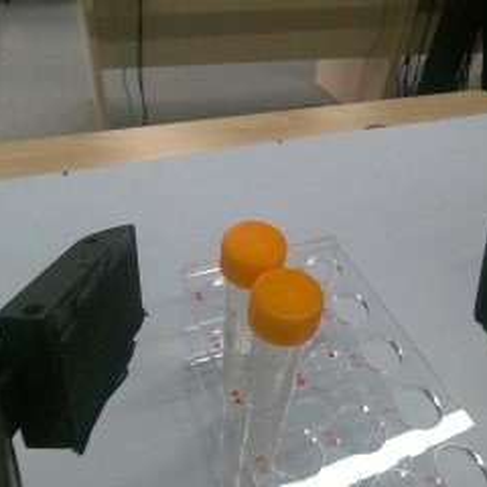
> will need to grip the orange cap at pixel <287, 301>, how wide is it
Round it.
2 centimeters.
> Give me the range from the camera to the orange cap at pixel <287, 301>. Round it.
12 centimeters.
